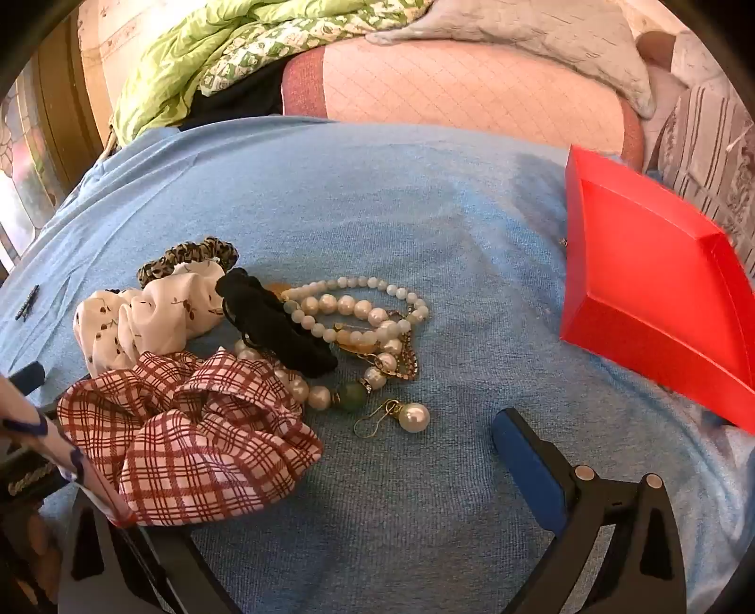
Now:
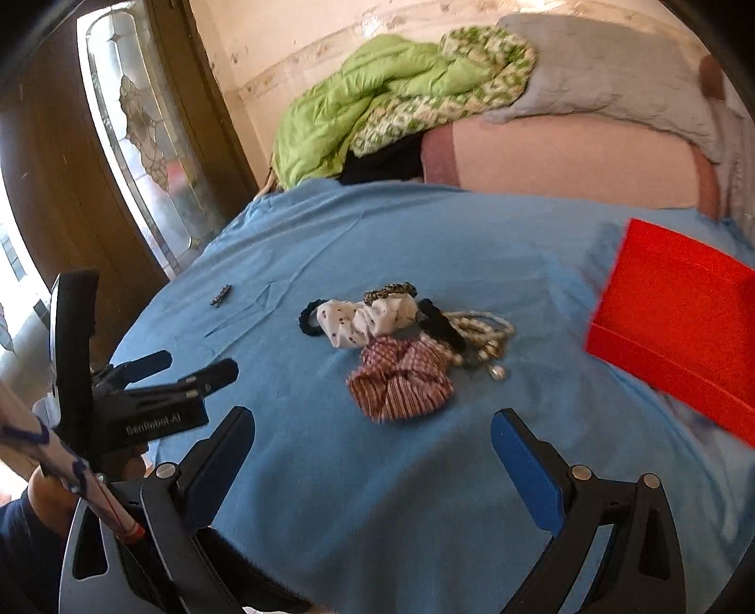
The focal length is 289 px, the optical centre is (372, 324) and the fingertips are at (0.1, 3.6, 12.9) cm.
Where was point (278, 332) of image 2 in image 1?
[62, 355]
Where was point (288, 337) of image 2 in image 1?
[68, 364]
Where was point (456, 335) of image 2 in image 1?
[306, 338]
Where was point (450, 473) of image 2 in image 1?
out of view
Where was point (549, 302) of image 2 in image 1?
[477, 254]
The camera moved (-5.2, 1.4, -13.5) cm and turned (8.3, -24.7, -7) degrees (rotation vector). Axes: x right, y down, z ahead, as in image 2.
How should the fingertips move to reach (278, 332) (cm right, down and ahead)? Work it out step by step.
In image 1: (62, 355)
Lens distortion: too large to triangulate
Estimated depth ≈ 33.5 cm
Right of the camera ≈ -11.2 cm
Down from the camera ≈ 0.9 cm
Offset = (right, down, depth) − fingertips = (-11.2, 0.9, 33.5) − (0.1, 3.6, 12.9) = (-11.3, -2.7, 20.6) cm
If I closed now, would that point be between the fingertips? no
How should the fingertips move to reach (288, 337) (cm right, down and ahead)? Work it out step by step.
In image 1: (68, 364)
Lens distortion: too large to triangulate
Estimated depth ≈ 32.4 cm
Right of the camera ≈ -9.7 cm
Down from the camera ≈ 1.5 cm
Offset = (right, down, depth) − fingertips = (-9.7, 1.5, 32.4) − (0.1, 3.6, 12.9) = (-9.8, -2.1, 19.5) cm
If I closed now, would that point be between the fingertips? no
